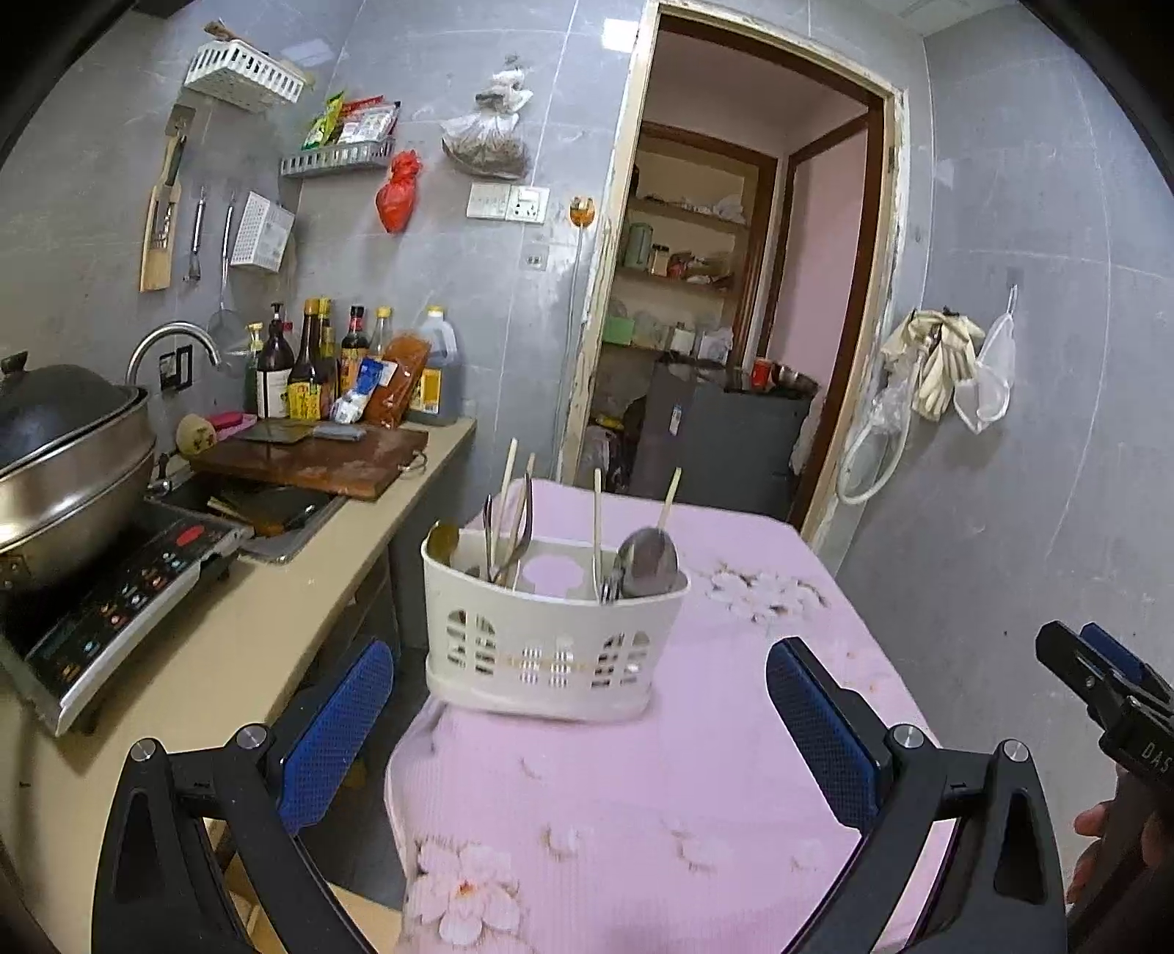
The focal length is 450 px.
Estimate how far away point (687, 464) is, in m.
1.456
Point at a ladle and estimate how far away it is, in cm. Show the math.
Location: (646, 561)
Endpoints: (635, 530), (645, 596)
Size in pixels = √((645 - 635)² + (596 - 530)²) = 67 px
Actual size ≈ 4.5 cm
Depth = focal length × actual size / size in pixels = 450 × 4.5 / 67 = 30.2 cm
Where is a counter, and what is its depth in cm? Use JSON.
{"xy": [243, 630], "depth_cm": 31.9}
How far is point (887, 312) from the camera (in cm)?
88.0
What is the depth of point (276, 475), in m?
0.555
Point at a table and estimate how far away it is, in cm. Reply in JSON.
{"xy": [734, 792], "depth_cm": 28.1}
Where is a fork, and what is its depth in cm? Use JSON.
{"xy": [610, 587], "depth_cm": 29.2}
